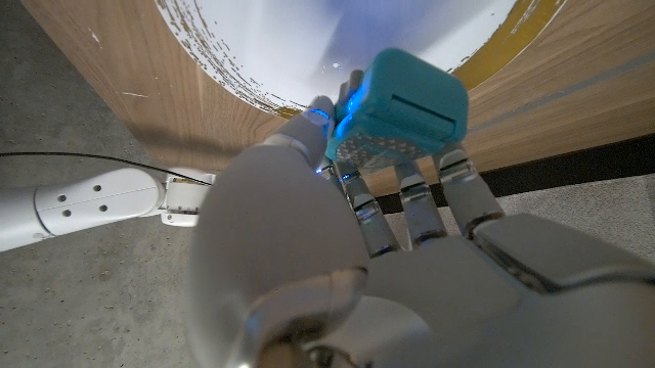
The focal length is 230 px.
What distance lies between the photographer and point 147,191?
0.31 metres

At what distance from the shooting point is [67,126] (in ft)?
2.03

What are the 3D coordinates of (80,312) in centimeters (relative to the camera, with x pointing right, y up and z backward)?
(-63.9, -27.7, -58.4)

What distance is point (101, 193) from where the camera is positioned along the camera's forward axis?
0.29 metres

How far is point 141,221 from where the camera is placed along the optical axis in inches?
26.35

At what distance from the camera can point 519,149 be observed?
1.330 ft

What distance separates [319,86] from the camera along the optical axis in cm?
23.6

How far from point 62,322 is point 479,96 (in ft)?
3.20

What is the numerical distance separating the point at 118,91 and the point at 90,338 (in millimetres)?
673

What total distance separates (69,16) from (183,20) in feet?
0.31

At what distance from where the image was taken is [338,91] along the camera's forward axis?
0.24 metres

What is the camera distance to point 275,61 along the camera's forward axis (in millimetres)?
203

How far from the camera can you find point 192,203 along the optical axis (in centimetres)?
35.0

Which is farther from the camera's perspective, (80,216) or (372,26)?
(80,216)

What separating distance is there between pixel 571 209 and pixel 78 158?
1.13m

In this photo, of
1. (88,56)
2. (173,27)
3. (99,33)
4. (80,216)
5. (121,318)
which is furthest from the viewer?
(121,318)

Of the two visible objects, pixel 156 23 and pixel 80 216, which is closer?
pixel 156 23

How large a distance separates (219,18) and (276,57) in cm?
4.9

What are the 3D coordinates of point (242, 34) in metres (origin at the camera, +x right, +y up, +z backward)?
(-0.067, 0.115, -0.176)

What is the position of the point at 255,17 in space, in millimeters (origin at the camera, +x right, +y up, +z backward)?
(-53, 118, -164)

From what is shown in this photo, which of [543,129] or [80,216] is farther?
[543,129]

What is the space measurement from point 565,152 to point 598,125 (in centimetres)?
11.2

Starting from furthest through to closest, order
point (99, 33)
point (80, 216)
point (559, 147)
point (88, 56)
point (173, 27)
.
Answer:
point (559, 147) > point (80, 216) > point (88, 56) > point (99, 33) > point (173, 27)
